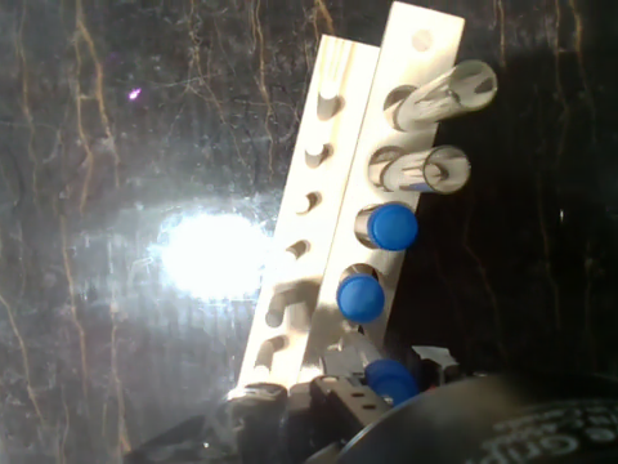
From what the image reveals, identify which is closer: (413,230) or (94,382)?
(413,230)

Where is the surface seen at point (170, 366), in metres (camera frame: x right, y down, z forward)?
(-0.087, 0.084, 0.361)

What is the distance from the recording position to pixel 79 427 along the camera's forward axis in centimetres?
36.0

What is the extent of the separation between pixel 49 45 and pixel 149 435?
249 mm

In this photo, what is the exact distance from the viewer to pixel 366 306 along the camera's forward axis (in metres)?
0.252

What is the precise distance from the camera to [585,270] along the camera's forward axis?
1.210ft

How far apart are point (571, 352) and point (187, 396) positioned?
240mm

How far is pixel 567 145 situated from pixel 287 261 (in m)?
0.186

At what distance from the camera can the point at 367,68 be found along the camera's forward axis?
0.348 meters

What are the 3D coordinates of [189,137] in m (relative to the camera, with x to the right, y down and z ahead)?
(-0.074, -0.059, 0.359)

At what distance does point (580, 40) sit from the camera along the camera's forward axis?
1.203 ft

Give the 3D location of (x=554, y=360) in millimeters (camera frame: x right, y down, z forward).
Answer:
(152, 79, 369)

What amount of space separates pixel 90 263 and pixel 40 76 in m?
0.119

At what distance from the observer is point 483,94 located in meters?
0.196

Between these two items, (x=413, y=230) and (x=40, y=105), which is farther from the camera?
(x=40, y=105)

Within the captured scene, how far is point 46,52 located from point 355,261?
23.5 cm

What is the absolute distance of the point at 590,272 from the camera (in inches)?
14.53

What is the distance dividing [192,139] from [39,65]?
0.105 m

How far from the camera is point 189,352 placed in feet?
1.186

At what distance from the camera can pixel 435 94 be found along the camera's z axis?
21.7 cm
